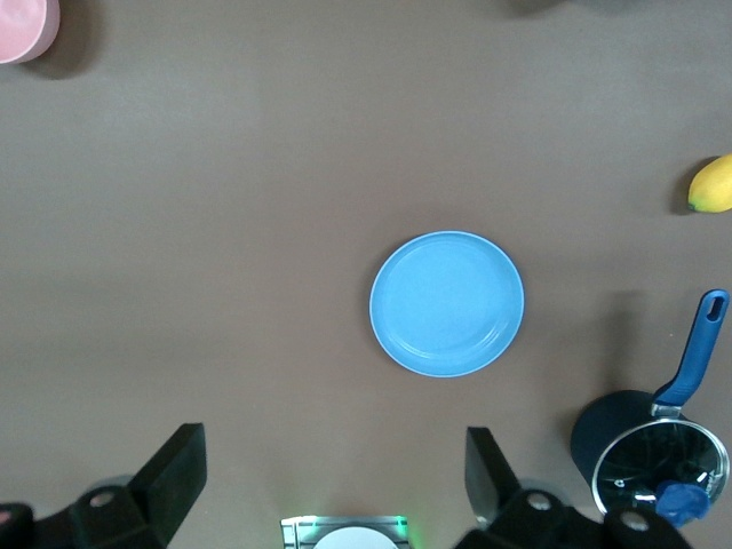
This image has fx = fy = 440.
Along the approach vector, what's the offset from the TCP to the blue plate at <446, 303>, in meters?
0.422 meters
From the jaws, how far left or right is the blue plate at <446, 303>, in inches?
Right by 4.6 inches
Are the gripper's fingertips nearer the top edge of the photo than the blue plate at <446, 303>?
No
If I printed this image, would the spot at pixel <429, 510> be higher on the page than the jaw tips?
No
